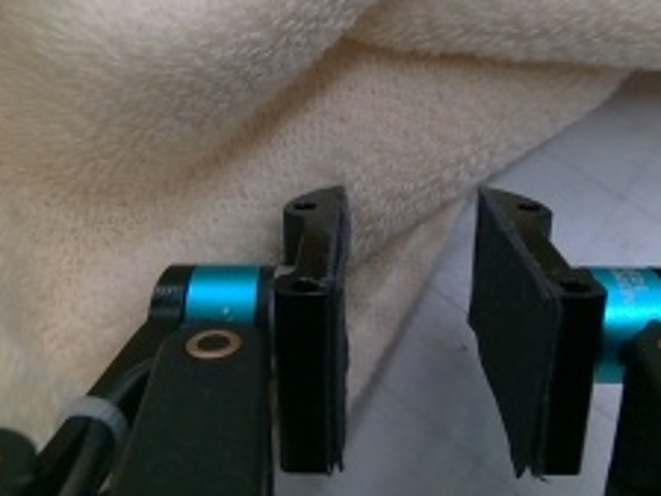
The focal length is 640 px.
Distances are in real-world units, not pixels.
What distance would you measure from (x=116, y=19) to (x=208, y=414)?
7.4 cm

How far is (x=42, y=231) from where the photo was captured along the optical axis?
115 millimetres

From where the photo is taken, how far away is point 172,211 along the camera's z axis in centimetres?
12.0

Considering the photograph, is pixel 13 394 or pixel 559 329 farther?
pixel 13 394

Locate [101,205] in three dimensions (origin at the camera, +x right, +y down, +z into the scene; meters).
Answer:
(-0.042, -0.008, 0.118)

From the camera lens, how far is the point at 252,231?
12.1 cm

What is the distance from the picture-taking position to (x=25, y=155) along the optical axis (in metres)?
0.113

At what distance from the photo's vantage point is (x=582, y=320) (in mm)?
74

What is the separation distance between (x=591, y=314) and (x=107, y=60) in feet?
0.276

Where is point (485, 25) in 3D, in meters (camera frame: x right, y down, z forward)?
(0.031, -0.045, 0.125)

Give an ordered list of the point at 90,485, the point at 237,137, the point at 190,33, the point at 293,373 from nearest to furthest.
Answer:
the point at 90,485 < the point at 293,373 < the point at 190,33 < the point at 237,137

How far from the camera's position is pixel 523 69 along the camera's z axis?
0.141 m

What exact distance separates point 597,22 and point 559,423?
85 mm

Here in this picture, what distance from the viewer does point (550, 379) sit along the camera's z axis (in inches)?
3.02

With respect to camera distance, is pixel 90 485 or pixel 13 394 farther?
pixel 13 394

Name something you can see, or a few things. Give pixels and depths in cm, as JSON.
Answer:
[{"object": "towel", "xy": [166, 48], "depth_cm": 10.6}]

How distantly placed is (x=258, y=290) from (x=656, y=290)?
5.1 centimetres

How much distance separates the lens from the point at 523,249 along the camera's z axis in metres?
0.086
